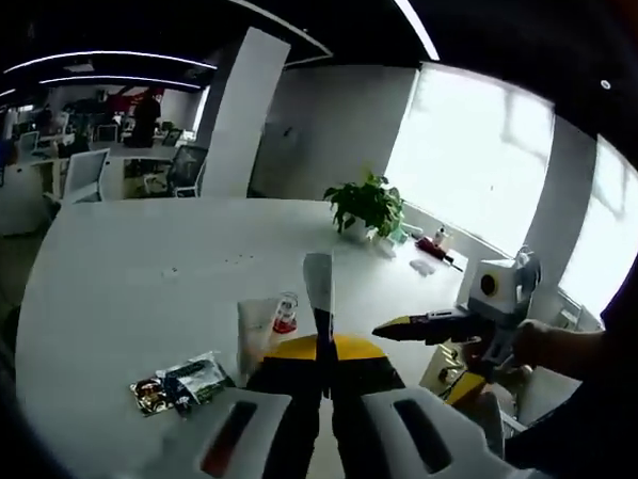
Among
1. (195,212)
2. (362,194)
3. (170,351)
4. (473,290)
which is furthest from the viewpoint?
(362,194)

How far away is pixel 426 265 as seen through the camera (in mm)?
1113

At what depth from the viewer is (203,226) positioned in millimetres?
769

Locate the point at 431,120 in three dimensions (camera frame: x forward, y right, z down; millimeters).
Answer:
(2091, 1296, -1364)

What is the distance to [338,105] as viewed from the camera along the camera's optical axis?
2755mm

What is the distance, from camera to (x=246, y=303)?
9.90 inches

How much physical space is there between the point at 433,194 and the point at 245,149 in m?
2.467

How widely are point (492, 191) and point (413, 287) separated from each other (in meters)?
1.832

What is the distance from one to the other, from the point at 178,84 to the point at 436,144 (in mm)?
6033

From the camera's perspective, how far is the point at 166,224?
0.691m

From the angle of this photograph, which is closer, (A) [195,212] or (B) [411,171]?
(A) [195,212]

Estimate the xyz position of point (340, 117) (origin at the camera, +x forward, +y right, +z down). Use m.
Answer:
(2.762, 0.300, -1.662)

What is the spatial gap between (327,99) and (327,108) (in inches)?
5.98

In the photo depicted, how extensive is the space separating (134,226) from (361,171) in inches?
99.88

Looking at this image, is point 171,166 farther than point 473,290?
Yes

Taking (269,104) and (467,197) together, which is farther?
(269,104)

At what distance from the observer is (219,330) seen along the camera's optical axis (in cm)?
39.8

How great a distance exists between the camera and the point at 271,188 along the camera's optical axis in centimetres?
371.2

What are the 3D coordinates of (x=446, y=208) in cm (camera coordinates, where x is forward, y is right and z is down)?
(215.9, 138.7, -33.0)

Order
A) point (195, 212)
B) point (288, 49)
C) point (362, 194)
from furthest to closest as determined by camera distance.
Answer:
1. point (288, 49)
2. point (362, 194)
3. point (195, 212)

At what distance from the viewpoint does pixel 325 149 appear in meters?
2.973

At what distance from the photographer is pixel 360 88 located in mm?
2517

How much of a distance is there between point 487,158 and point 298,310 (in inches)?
95.16
